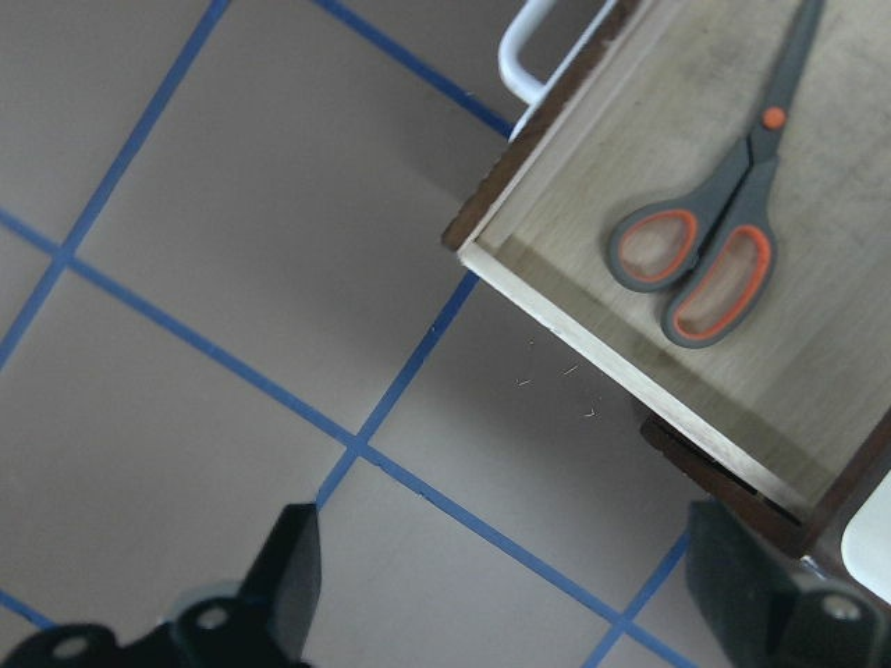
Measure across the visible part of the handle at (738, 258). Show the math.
Physical size ≈ 3.6 cm
Edges: (710, 242), (768, 277)
Apparent size = √((768 - 710)² + (277 - 242)²) = 68 px
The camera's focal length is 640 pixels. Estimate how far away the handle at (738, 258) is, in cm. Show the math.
Depth = focal length × physical size / apparent size = 640 × 3.6 / 68 = 33.9 cm
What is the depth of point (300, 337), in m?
0.448
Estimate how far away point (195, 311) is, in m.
0.445
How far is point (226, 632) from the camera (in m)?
0.099
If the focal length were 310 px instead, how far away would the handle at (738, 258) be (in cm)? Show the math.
Depth = focal length × physical size / apparent size = 310 × 3.6 / 68 = 16.4 cm
